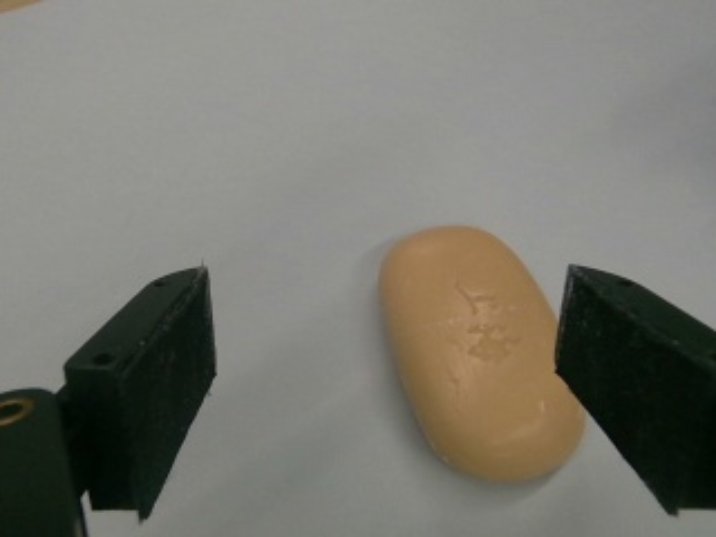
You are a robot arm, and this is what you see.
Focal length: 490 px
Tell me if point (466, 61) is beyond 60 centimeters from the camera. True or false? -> False
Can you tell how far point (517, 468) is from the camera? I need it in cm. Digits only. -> 14.3
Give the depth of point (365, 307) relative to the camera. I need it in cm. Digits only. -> 19.0
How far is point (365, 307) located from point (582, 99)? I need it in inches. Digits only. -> 6.7
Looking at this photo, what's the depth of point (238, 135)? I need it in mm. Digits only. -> 237
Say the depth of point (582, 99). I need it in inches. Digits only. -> 10.2
